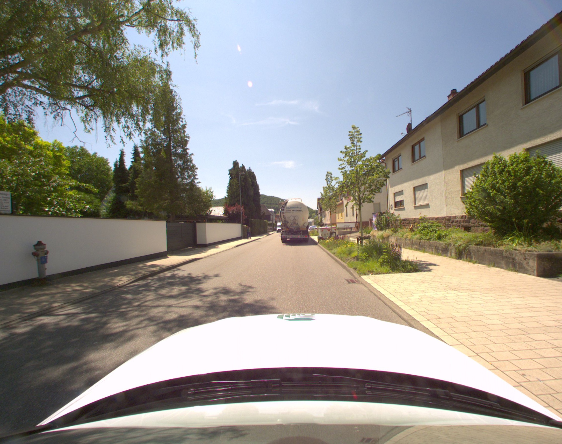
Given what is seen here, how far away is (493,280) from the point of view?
16.6 feet

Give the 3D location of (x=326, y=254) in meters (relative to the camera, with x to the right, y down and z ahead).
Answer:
(2.45, 1.71, 12.47)

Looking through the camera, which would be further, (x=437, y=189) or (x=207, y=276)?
(x=437, y=189)

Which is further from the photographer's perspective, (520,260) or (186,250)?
(186,250)

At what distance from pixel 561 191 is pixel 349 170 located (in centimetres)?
589

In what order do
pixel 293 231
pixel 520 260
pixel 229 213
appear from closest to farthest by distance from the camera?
pixel 520 260 < pixel 293 231 < pixel 229 213

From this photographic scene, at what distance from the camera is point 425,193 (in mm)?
14749

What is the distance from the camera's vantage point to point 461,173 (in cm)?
1136

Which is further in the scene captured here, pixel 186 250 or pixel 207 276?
pixel 186 250

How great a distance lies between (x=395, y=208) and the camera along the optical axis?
19.2 metres

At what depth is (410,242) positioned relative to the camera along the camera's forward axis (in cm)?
1125

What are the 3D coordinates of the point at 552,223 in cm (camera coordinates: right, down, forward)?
(824, 4, 668)

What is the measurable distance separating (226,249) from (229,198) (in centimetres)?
2307

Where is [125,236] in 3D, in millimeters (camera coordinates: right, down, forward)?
(-6235, 589, 9770)

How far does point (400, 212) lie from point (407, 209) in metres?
1.05

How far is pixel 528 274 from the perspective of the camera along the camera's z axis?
17.4 feet

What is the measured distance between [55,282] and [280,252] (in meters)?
9.65

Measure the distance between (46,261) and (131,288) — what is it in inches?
89.6

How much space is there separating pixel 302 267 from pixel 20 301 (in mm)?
7122

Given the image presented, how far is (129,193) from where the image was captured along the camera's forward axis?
97.8ft

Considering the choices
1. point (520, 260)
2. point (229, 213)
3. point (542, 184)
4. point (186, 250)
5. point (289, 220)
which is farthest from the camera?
point (229, 213)

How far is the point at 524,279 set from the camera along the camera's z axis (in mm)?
5012

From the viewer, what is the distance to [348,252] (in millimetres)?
10538
